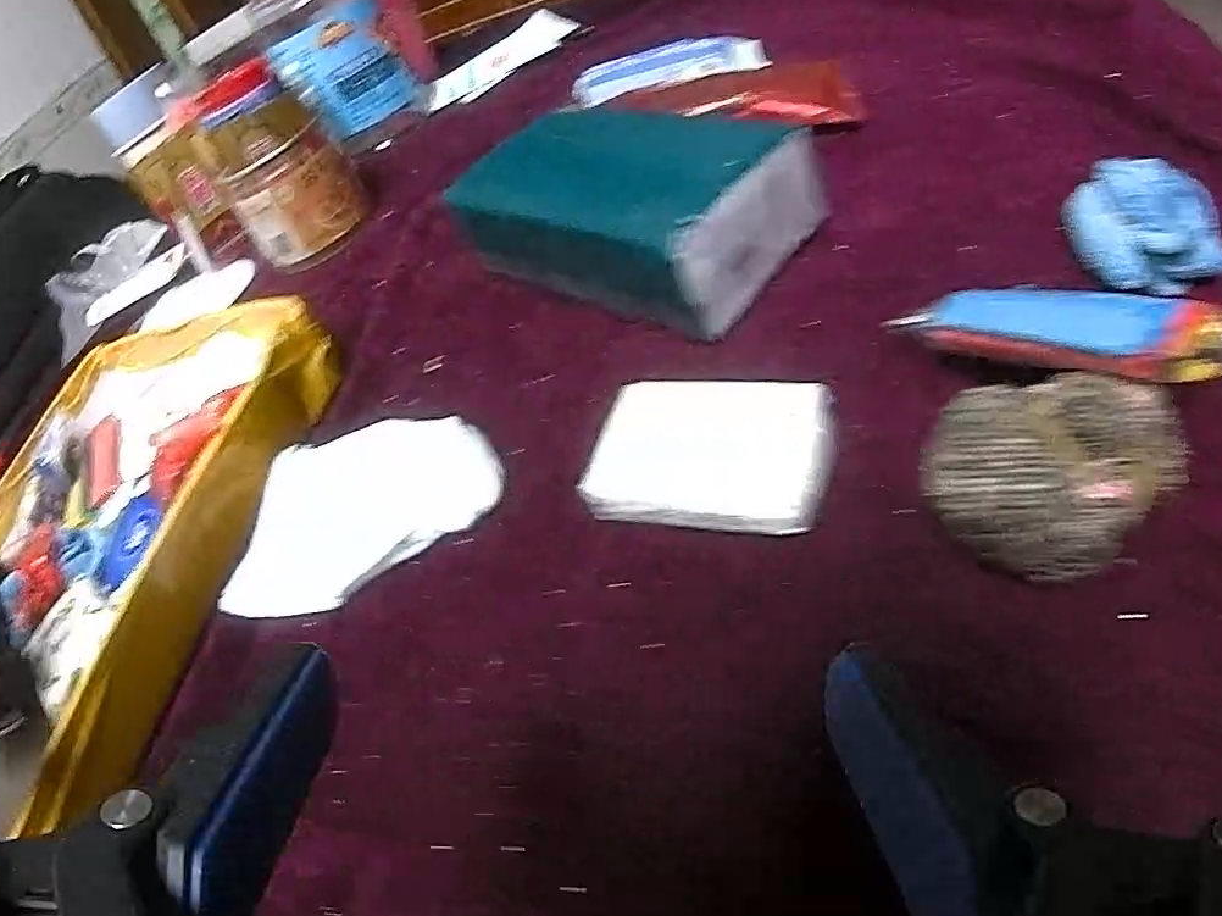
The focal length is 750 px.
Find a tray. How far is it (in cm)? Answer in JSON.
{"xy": [137, 651], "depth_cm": 24.0}
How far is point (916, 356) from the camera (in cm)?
23.9
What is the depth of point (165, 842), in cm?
6.7
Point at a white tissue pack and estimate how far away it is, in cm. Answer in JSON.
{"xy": [709, 458], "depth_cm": 22.4}
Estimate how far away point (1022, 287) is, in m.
0.241
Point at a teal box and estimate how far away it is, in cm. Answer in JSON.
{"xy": [636, 212], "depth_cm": 26.2}
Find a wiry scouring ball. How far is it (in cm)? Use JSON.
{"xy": [1051, 473], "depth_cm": 15.4}
